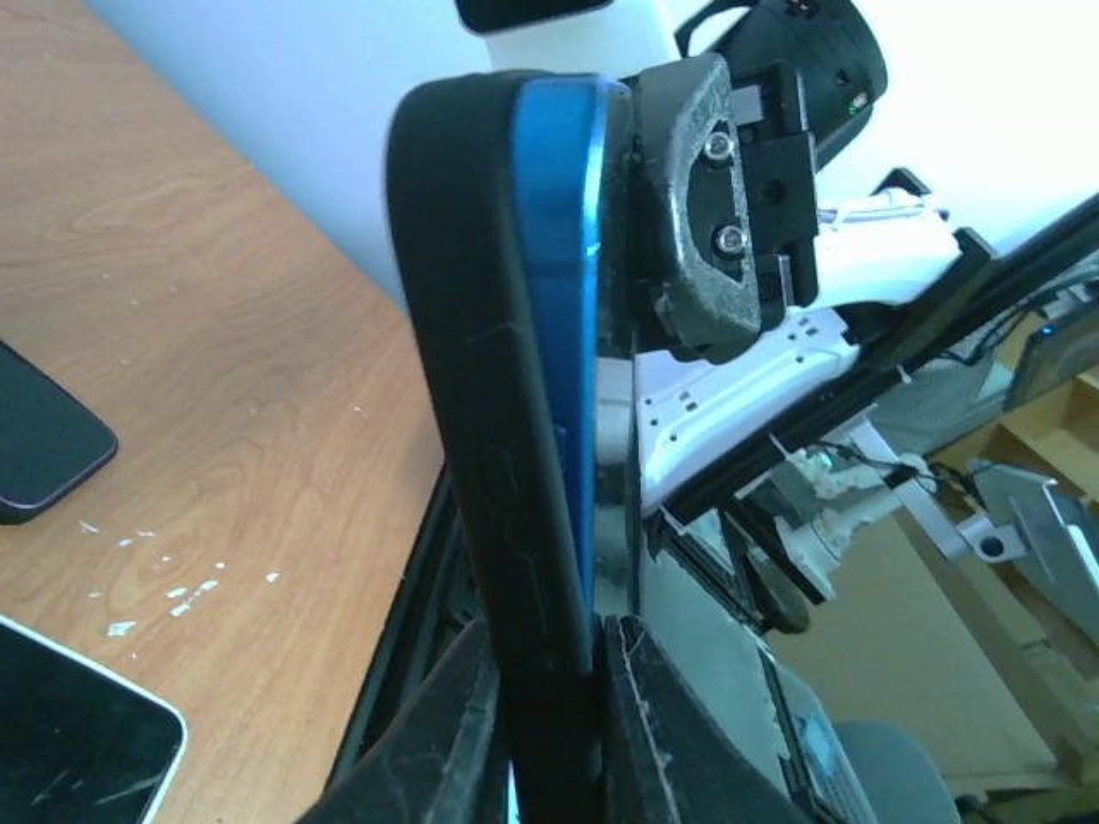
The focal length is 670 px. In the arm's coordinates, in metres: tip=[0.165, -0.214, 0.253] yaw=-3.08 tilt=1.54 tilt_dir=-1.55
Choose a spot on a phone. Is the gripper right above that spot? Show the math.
Phone: at (55, 442)
Where the gripper would land: below the picture
Gap right in the picture ≈ -0.107 m
Gap up in the picture ≈ 0.211 m
Picture right, in the arm's axes = (cos(yaw), sin(yaw)) = (cos(-3.08), sin(-3.08)) = (-0.998, -0.062)
Picture up, in the arm's axes = (-sin(yaw), cos(yaw)) = (0.062, -0.998)
Move = gap right × picture right + gap up × picture up = -0.107 × (-0.998, -0.062) + 0.211 × (0.062, -0.998) = (0.120, -0.204) m
Goal = tip + move = (0.165, -0.214) + (0.120, -0.204) = (0.285, -0.418) m
Length of the move = √(0.120² + (-0.204)²) = 0.237 m
Lined up (within 0.02 m)? 0.237 ≥ 0.02, so no
